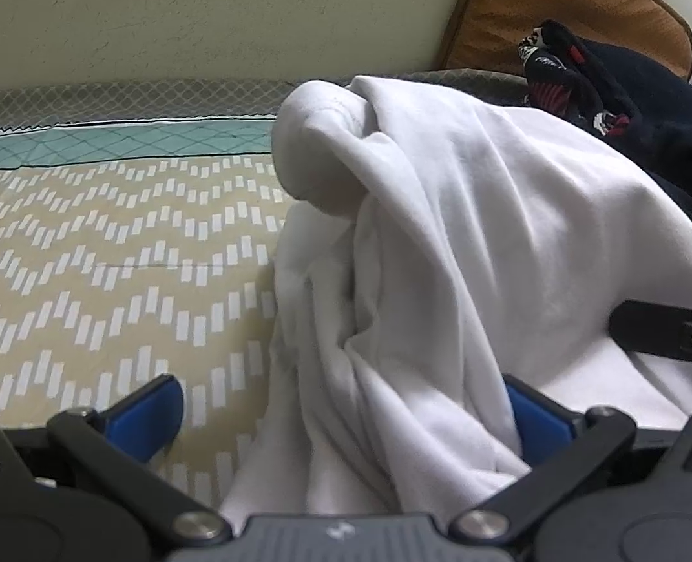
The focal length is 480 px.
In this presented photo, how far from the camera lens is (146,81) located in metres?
0.407

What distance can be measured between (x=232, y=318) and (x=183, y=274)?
3.8cm

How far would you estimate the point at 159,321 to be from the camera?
188mm

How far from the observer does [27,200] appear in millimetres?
252

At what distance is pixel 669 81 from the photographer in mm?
341

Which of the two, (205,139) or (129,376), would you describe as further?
(205,139)

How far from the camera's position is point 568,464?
7.4 cm

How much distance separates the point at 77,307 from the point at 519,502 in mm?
188

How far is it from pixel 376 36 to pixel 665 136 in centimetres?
29.5

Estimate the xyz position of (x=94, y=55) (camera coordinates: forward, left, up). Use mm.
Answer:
(378, 236, 210)

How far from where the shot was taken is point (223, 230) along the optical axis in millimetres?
245

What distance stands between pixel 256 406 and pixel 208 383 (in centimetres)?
2.0

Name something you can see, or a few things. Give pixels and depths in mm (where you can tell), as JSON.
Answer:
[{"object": "patterned bed sheet", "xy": [37, 265], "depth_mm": 206}, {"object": "white garment", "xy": [457, 252]}]

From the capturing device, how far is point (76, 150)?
1.009ft

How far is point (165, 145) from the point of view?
0.322 meters

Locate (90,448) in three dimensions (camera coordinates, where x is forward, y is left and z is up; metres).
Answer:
(0.076, 0.046, -0.031)

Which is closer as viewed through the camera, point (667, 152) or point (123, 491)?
point (123, 491)

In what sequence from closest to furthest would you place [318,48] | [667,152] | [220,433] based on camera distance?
[220,433] < [667,152] < [318,48]
